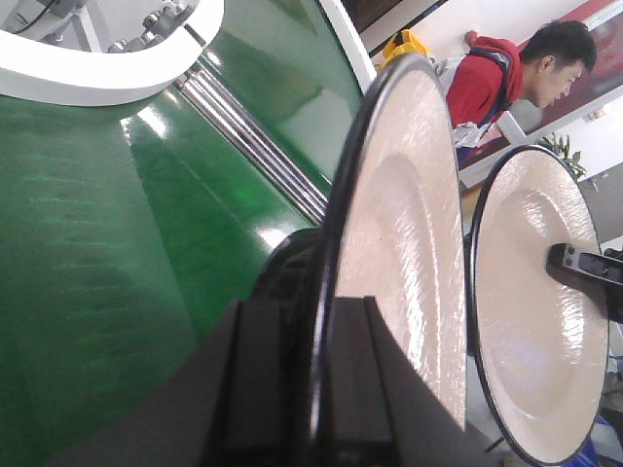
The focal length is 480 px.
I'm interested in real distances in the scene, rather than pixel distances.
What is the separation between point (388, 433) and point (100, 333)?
351mm

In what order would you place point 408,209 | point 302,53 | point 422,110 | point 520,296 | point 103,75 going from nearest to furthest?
point 422,110
point 408,209
point 520,296
point 103,75
point 302,53

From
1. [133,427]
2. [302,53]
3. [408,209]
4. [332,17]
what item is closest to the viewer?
[133,427]

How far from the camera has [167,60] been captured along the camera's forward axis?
0.536 m

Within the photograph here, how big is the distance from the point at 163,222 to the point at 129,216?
37mm

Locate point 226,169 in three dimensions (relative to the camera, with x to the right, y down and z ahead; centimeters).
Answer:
(-9.1, -5.2, 59.7)

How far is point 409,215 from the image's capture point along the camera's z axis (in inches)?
8.18

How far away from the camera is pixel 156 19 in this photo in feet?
2.106

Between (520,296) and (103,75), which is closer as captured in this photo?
(520,296)

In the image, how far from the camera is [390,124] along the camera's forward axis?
0.167 m

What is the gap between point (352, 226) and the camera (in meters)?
0.173

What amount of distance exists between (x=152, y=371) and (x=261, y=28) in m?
0.667

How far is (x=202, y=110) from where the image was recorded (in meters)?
0.620

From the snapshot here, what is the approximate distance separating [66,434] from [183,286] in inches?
6.30

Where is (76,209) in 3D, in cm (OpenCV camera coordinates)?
(-18.6, -0.1, 40.6)

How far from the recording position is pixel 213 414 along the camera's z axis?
0.244 feet

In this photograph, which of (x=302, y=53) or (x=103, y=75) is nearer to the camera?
(x=103, y=75)

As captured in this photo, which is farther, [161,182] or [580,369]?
[161,182]

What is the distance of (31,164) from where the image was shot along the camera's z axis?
0.392m

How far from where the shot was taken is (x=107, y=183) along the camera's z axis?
44.2 centimetres

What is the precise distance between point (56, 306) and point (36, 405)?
6.9 centimetres

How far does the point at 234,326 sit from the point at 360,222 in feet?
0.287

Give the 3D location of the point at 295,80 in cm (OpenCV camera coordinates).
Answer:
(-0.7, -24.2, 88.9)
